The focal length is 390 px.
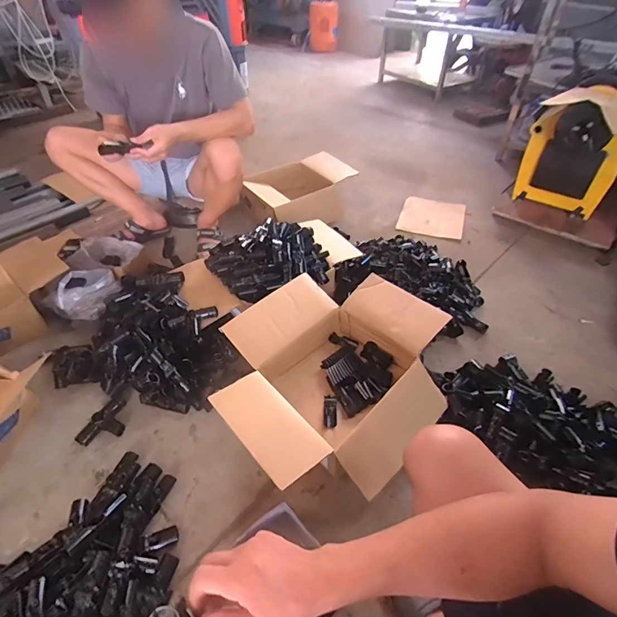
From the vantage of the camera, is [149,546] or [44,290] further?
[44,290]

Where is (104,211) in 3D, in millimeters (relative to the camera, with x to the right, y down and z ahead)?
(-860, -407, 1648)

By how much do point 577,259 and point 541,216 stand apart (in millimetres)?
233

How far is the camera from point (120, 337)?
1.02m

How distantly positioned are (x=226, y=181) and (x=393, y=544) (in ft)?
3.69

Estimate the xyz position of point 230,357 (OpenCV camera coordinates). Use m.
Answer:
(-0.210, 0.131, 1.051)

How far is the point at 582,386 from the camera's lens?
1110 millimetres

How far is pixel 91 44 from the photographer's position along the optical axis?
1.19m

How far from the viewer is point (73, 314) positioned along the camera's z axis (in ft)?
3.90

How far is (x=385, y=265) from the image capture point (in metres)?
1.24

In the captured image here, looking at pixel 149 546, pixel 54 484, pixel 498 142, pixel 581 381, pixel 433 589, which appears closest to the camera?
pixel 433 589

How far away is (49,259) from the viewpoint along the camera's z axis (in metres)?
1.19

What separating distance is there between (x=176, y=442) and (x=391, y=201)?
1444mm

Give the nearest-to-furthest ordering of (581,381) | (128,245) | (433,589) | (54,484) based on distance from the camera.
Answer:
1. (433,589)
2. (54,484)
3. (581,381)
4. (128,245)

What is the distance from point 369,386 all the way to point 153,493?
0.53 metres

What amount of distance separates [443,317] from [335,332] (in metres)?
0.30

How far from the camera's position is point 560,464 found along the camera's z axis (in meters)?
0.82

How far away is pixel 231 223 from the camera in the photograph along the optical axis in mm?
1603

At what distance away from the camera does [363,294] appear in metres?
1.04

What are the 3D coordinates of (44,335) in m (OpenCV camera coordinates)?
(-0.792, 0.081, 1.177)

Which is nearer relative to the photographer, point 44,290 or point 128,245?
point 44,290

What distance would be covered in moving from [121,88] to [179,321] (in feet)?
2.74

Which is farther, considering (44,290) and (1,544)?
(44,290)
